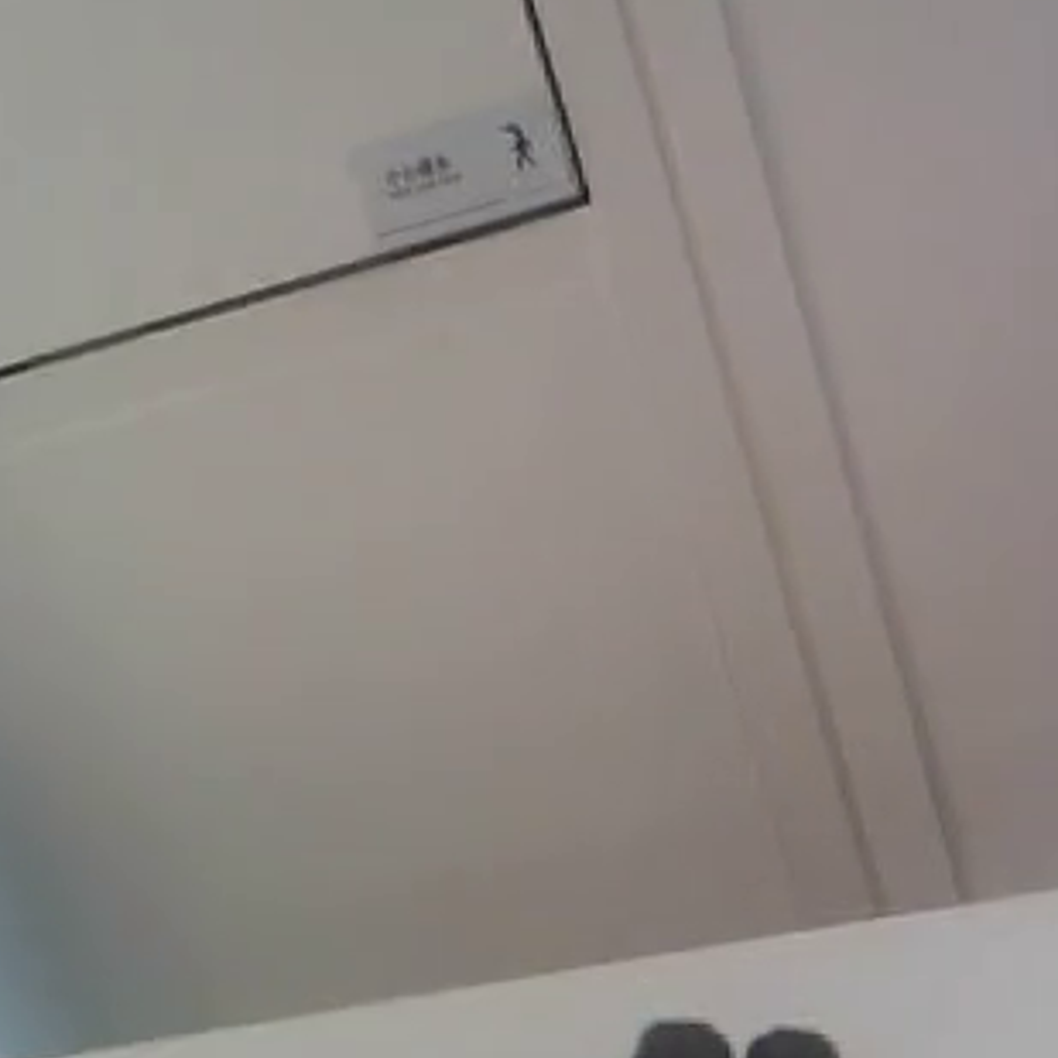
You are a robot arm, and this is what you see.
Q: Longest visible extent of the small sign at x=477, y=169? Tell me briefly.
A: Somewhere around 0.138 m.
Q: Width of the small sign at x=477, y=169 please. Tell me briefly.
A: About 0.063 m, judging by the image.
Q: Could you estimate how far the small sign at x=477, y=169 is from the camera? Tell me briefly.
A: Somewhere near 1.062 m.
